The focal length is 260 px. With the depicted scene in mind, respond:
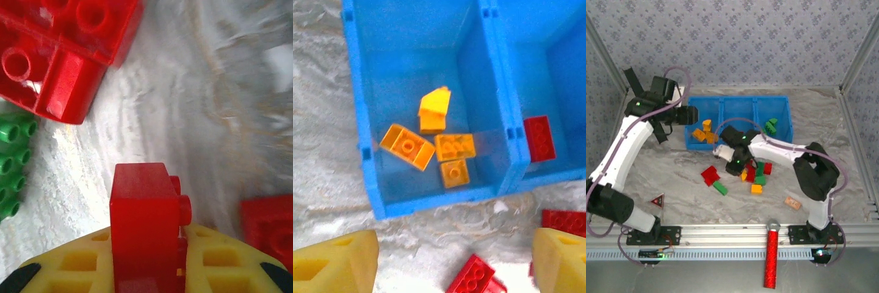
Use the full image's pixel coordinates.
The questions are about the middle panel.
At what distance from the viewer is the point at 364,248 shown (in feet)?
0.269

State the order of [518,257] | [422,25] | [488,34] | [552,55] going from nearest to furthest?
[488,34] < [422,25] < [518,257] < [552,55]

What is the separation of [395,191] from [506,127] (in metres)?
0.167

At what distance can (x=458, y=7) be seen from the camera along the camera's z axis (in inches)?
11.69

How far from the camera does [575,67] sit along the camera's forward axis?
1.158 ft

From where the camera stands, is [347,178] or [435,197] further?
[347,178]

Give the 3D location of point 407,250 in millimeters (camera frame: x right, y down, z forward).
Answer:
(-41, 135, 331)

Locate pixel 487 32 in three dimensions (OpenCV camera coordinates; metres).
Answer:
(0.052, -0.123, 0.272)

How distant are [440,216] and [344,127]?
0.173 m

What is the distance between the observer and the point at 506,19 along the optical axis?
333 mm

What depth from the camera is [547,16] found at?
1.112 feet

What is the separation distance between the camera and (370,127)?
245 millimetres

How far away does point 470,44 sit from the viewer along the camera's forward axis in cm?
31.9

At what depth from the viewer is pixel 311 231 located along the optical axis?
1.038ft

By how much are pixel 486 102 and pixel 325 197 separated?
230 millimetres

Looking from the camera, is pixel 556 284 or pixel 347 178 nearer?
pixel 556 284

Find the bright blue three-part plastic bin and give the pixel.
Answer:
(363, 121)

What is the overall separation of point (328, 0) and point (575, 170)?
413 millimetres
